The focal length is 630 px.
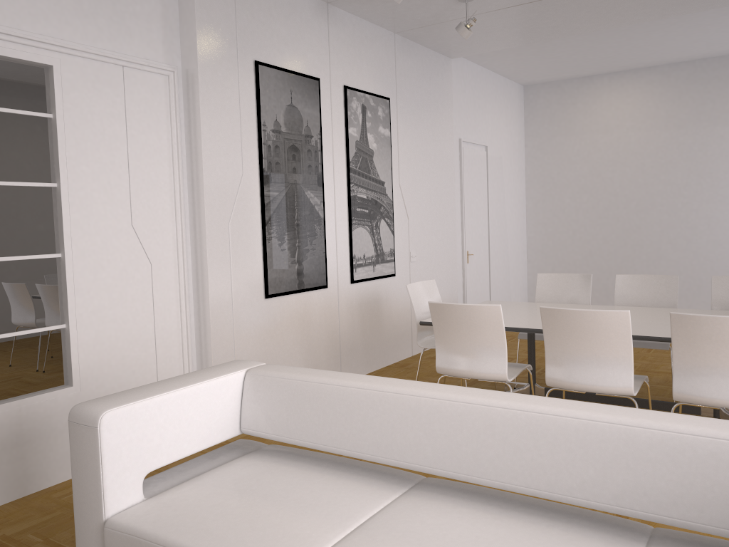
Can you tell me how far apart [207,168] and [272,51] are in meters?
1.17

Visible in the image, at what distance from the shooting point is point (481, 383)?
18.0ft

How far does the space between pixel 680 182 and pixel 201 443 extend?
27.6ft

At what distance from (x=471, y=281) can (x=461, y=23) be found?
12.4 feet

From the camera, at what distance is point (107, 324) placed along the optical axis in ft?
12.7

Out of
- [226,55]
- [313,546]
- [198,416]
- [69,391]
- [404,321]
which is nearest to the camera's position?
[313,546]

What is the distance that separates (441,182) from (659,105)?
3.93m

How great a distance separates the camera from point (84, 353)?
12.2 feet

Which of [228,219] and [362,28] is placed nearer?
[228,219]

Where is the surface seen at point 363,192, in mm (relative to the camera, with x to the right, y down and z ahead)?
(-10, -629, 5872)

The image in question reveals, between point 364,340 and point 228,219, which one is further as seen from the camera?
point 364,340

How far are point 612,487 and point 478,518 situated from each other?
1.32 ft

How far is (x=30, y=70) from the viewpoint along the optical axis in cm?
351

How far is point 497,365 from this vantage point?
3762 mm

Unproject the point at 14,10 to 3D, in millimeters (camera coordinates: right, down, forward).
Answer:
(-1879, -1342, 3390)

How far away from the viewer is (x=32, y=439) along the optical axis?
348 centimetres

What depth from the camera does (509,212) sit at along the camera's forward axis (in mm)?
9500

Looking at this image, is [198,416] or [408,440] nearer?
[408,440]

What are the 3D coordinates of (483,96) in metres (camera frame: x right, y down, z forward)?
(1.64, -2.25, 8.67)

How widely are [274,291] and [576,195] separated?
20.7ft

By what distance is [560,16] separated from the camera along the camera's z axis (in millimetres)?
6021

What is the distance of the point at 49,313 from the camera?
11.8ft

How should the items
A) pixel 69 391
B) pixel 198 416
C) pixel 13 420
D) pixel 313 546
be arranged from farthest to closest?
pixel 69 391 → pixel 13 420 → pixel 198 416 → pixel 313 546
